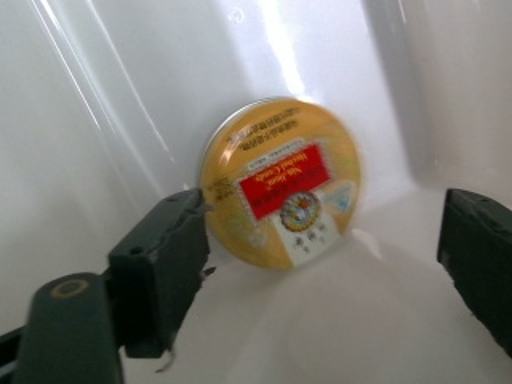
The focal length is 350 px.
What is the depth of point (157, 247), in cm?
7.0
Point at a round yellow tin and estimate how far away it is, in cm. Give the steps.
Location: (285, 181)
Opposite edges: (280, 100), (280, 268)
Size in pixels = 268 − 100 = 168 px
Physical size ≈ 8.1 cm
Distance = focal length × physical size / size in pixels = 350 × 8.1 / 168 = 16.9 cm
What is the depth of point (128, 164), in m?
0.159
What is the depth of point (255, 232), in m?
0.166
